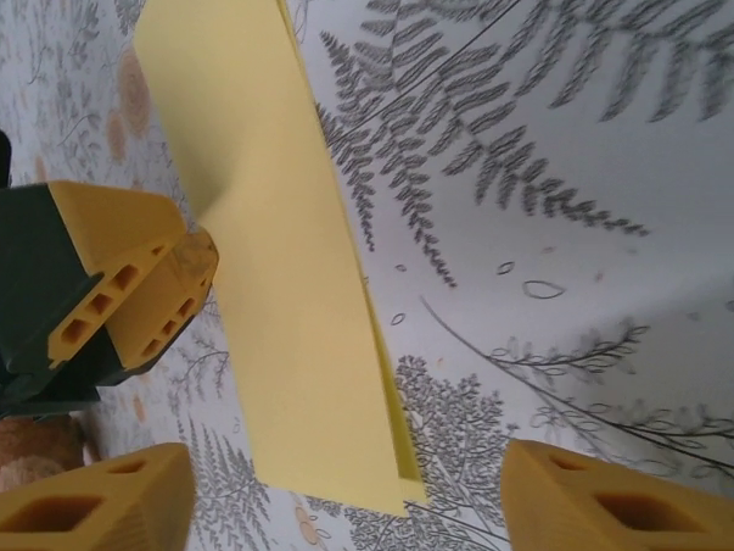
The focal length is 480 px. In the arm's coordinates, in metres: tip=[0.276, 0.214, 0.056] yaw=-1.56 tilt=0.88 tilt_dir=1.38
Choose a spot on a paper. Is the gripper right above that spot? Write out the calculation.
Paper: at (227, 82)
Spot straight below the gripper: (476, 395)
Error right in the image ≈ -0.110 m
Error up in the image ≈ 0.081 m
Image right, in the arm's axes = (cos(yaw), sin(yaw)) = (cos(-1.56), sin(-1.56)) = (0.011, -1.000)
Image up, in the arm's axes = (-sin(yaw), cos(yaw)) = (1.000, 0.011)
Move = error right · image right + error up · image up = -0.110 · (0.011, -1.000) + 0.081 · (1.000, 0.011) = (0.080, 0.111) m
New position = tip + move = (0.276, 0.214) + (0.080, 0.111) = (0.356, 0.325) m
Length of the move = √(0.080² + 0.111²) = 0.137 m
Lined up (within 0.02 m)? 0.137 ≥ 0.02, so no
